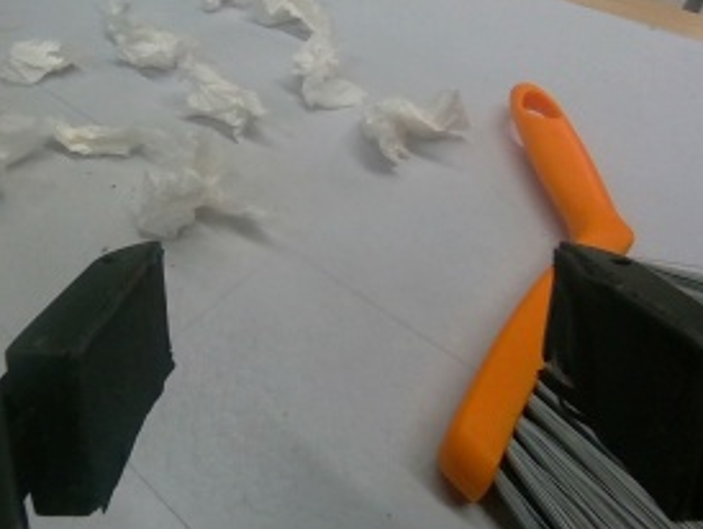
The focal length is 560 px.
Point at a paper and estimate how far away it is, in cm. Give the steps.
Position in the image: (396, 121)
Opposite edges: (372, 140), (457, 97)
Apparent size = sqrt((457 - 372)**2 + (140 - 97)**2) = 95 px
Physical size ~ 4.3 cm
Distance from the camera = focal length * physical size / apparent size = 560 * 4.3 / 95 = 25.3 cm
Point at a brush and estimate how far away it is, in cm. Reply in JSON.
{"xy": [586, 509], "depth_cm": 15.0}
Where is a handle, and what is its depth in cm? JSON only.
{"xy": [506, 378], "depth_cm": 16.5}
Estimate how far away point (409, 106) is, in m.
0.258
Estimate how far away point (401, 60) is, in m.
0.319
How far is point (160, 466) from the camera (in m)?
0.158
